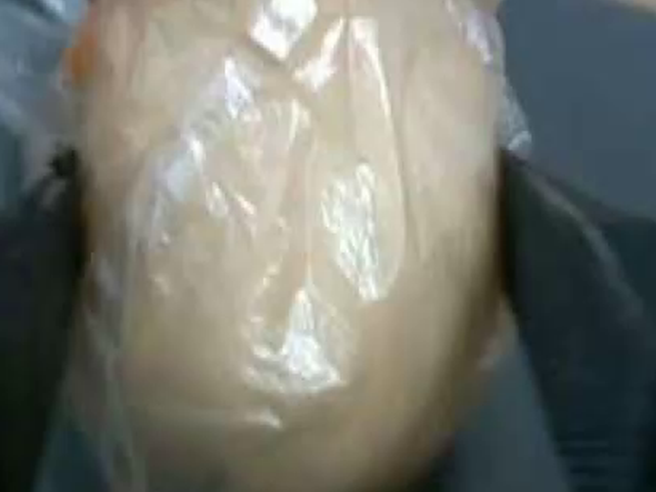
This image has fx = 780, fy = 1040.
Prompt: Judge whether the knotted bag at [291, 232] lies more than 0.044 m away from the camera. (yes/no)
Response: Yes

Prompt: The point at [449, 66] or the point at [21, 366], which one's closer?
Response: point at [21, 366]

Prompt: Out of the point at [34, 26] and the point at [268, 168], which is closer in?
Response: point at [268, 168]

